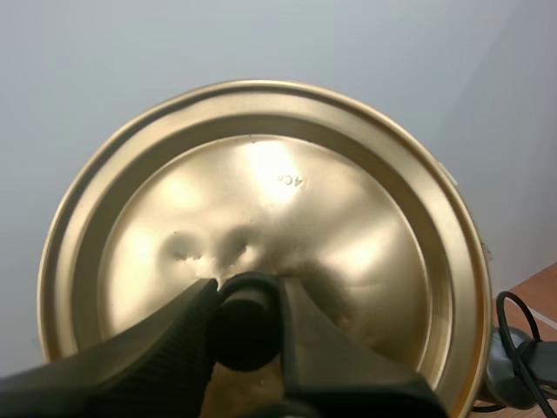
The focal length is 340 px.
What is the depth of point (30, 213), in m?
0.39
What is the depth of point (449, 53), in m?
0.48
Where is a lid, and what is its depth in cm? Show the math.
Location: (275, 178)
Edges: (61, 205), (485, 265)
Span in pixels = sqrt((485 - 61)^2 + (265 - 205)^2) = 428 px
Real span: about 16.6 cm
Depth = focal length * real span / span in pixels = 340 * 16.6 / 428 = 13.2 cm
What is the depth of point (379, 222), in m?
0.14
